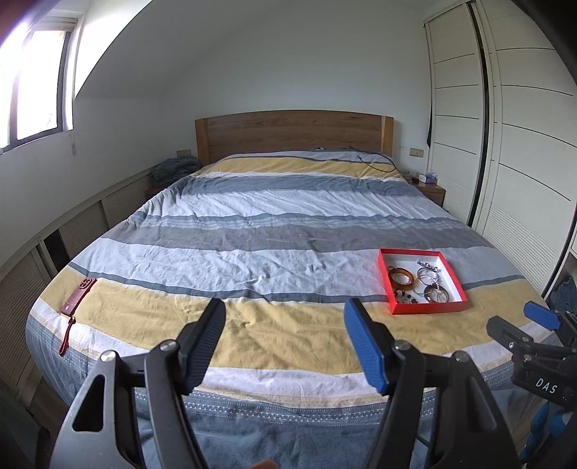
Q1. The surface at (160,163) closer than 430 centimeters to the lens?
A1. yes

Q2. Let me know the depth of the surface at (453,169). (in centimetres)
A2. 147

Q3. Can you see whether the surface at (308,322) or the surface at (239,59) is farther from the camera?
A3. surface at (239,59)

